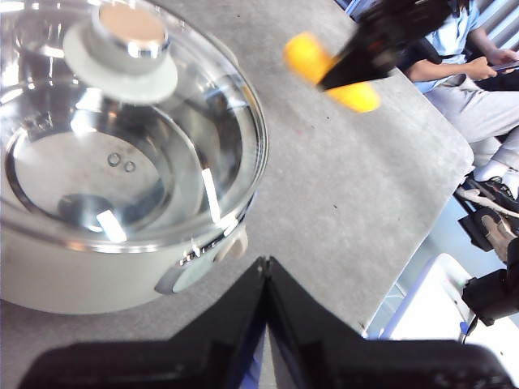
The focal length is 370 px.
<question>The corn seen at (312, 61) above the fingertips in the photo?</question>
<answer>Yes</answer>
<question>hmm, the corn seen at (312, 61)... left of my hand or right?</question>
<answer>right</answer>
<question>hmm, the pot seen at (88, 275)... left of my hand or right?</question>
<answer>left</answer>
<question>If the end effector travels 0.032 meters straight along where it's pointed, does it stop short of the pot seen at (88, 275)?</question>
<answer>Yes</answer>
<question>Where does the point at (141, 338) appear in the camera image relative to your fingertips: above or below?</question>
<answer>Below</answer>
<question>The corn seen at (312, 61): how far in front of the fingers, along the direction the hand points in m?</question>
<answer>0.326</answer>
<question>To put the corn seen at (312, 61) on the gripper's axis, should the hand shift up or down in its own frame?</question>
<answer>up</answer>
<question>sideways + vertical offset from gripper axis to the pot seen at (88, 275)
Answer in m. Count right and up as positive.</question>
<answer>(-0.107, -0.053)</answer>
